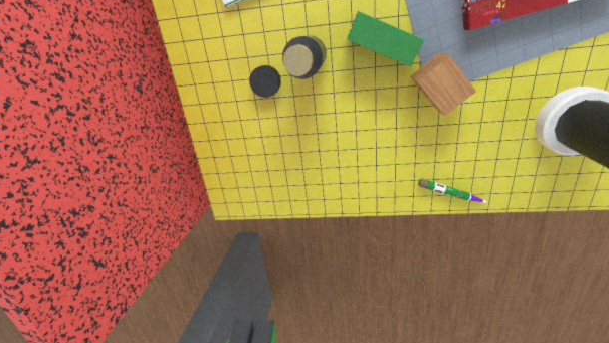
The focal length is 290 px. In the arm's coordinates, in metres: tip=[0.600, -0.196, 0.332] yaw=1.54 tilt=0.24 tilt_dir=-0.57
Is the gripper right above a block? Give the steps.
Block: at (385, 38)
Where the gripper would land: (326, 98)
Error right in the picture: about 0.070 m
Error up in the picture: about 0.080 m
Picture right, in the arm's axes = (cos(yaw), sin(yaw)) = (cos(1.54), sin(1.54)) = (0.031, 1.000)
Picture up, in the arm's axes = (-sin(yaw), cos(yaw)) = (-1.000, 0.031)
Move = error right * picture right + error up * picture up = 0.070 * (0.031, 1.000) + 0.080 * (-1.000, 0.031) = (-0.078, 0.072) m
New position = tip + move = (0.600, -0.196) + (-0.078, 0.072) = (0.522, -0.124) m
Length of the move = sqrt((-0.078)^2 + 0.072^2) = 0.106 m
Lined up (within 0.02 m)? 0.106 >= 0.02, so no
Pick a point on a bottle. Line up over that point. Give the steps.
Bottle: at (302, 56)
Where the gripper would land: (326, 98)
Error right in the picture: about -0.019 m
Error up in the picture: about 0.063 m
Picture right, in the arm's axes = (cos(yaw), sin(yaw)) = (cos(1.54), sin(1.54)) = (0.031, 1.000)
Picture up, in the arm's axes = (-sin(yaw), cos(yaw)) = (-1.000, 0.031)
Move = error right * picture right + error up * picture up = -0.019 * (0.031, 1.000) + 0.063 * (-1.000, 0.031) = (-0.064, -0.017) m
New position = tip + move = (0.600, -0.196) + (-0.064, -0.017) = (0.536, -0.213) m
Length of the move = sqrt((-0.064)^2 + (-0.017)^2) = 0.066 m
Already lined up (within 0.02 m)? 0.066 >= 0.02, so no
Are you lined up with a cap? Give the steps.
Cap: at (264, 80)
Where the gripper would land: (326, 98)
Error right in the picture: about -0.086 m
Error up in the picture: about 0.024 m
Picture right, in the arm's axes = (cos(yaw), sin(yaw)) = (cos(1.54), sin(1.54)) = (0.031, 1.000)
Picture up, in the arm's axes = (-sin(yaw), cos(yaw)) = (-1.000, 0.031)
Move = error right * picture right + error up * picture up = -0.086 * (0.031, 1.000) + 0.024 * (-1.000, 0.031) = (-0.027, -0.085) m
New position = tip + move = (0.600, -0.196) + (-0.027, -0.085) = (0.573, -0.281) m
Length of the move = sqrt((-0.027)^2 + (-0.085)^2) = 0.089 m
Lined up (within 0.02 m)? 0.089 >= 0.02, so no
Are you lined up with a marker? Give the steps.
Marker: at (448, 190)
Where the gripper would land: (326, 98)
Error right in the picture: about 0.196 m
Error up in the picture: about -0.134 m
Picture right, in the arm's axes = (cos(yaw), sin(yaw)) = (cos(1.54), sin(1.54)) = (0.031, 1.000)
Picture up, in the arm's axes = (-sin(yaw), cos(yaw)) = (-1.000, 0.031)
Move = error right * picture right + error up * picture up = 0.196 * (0.031, 1.000) + (-0.134) * (-1.000, 0.031) = (0.140, 0.192) m
New position = tip + move = (0.600, -0.196) + (0.140, 0.192) = (0.740, -0.004) m
Length of the move = sqrt(0.140^2 + 0.192^2) = 0.238 m
Lined up (within 0.02 m)? 0.238 >= 0.02, so no
